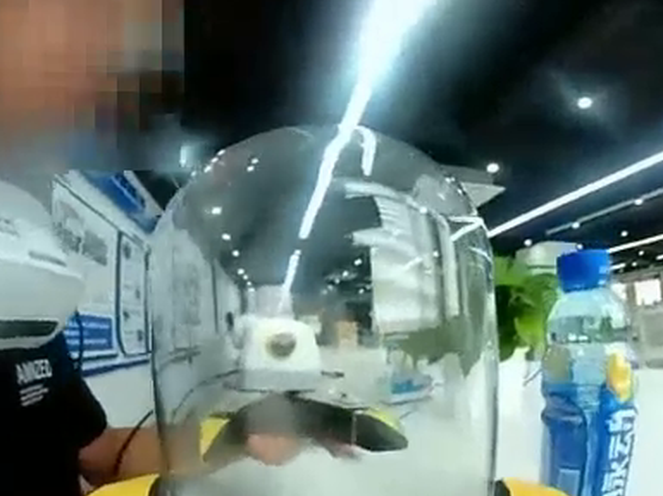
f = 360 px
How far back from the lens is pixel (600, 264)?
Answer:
0.19 m
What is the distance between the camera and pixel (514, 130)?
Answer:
3.07 m
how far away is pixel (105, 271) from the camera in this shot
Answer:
2.51 m
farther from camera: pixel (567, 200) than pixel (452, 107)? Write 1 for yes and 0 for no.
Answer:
1
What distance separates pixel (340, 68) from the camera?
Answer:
2.57 m
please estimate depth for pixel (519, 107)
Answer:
2.78 m
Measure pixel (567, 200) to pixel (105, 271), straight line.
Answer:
5.17 m
